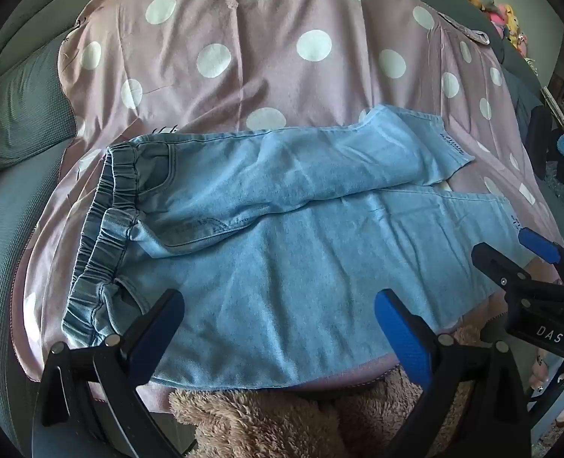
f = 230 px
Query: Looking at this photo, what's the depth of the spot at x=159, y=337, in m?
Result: Roughly 0.078 m.
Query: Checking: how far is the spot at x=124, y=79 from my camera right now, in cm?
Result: Roughly 31.9 cm.
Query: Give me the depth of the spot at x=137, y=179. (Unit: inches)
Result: Roughly 8.7 in.
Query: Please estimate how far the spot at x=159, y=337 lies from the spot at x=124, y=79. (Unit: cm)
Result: Roughly 51.4 cm.
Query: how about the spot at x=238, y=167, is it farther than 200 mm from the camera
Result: Yes.
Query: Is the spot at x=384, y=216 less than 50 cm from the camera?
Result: Yes.
